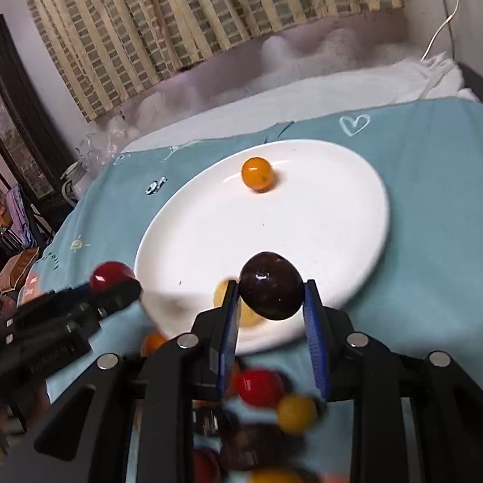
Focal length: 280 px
If a crop mistakenly cut the part of the white oval plate @ (325,212) out of the photo, which half was removed, left or right?
[A] right [B] left
A
Using a heat-style depth colormap where near is light and far is dark, would the yellow round fruit @ (295,410) or the yellow-orange tomato @ (258,176) be the lighter patch? Choose the yellow round fruit @ (295,410) or the yellow-orange tomato @ (258,176).
[A] the yellow round fruit [B] the yellow-orange tomato
A
